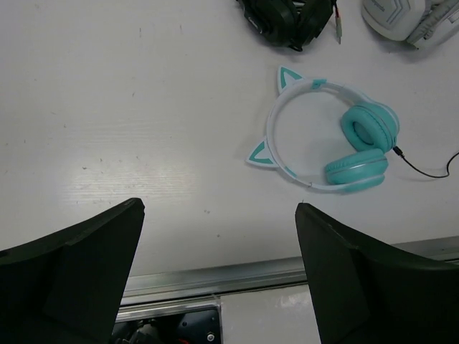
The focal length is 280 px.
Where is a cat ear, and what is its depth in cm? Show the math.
Position in the image: (260, 157)
Endpoints: (248, 162), (270, 152)
Apparent size = √((270 - 248)² + (162 - 152)²) = 24 px
True size ≈ 3.7 cm
Depth = focal length × true size / apparent size = 280 × 3.7 / 24 = 43.2 cm
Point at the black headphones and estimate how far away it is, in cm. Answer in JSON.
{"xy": [289, 23], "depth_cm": 41.0}
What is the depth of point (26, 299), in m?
0.065
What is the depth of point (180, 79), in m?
0.441
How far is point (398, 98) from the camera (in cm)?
50.3
